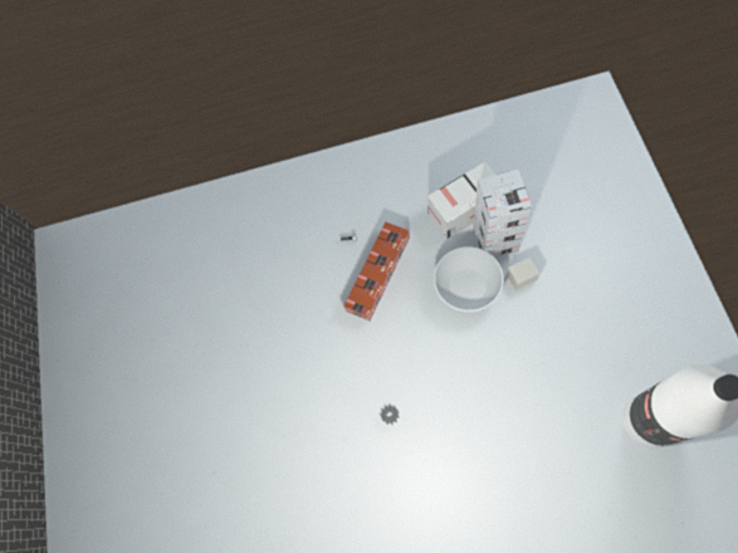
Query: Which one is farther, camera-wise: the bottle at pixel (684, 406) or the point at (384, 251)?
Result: Comparing the point at (384, 251) and the bottle at pixel (684, 406), the more distant object is the point at (384, 251).
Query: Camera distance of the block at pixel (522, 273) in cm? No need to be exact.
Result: In this image, the depth of the block at pixel (522, 273) is roughly 109 centimetres.
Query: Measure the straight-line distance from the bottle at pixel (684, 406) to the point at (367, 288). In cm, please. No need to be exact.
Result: The Euclidean distance from the bottle at pixel (684, 406) to the point at (367, 288) measures 54 centimetres.
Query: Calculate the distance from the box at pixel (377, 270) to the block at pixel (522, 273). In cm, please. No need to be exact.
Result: From the box at pixel (377, 270) to the block at pixel (522, 273) it is 26 centimetres.
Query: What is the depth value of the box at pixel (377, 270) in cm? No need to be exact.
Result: The camera is separated from the box at pixel (377, 270) by 113 centimetres.
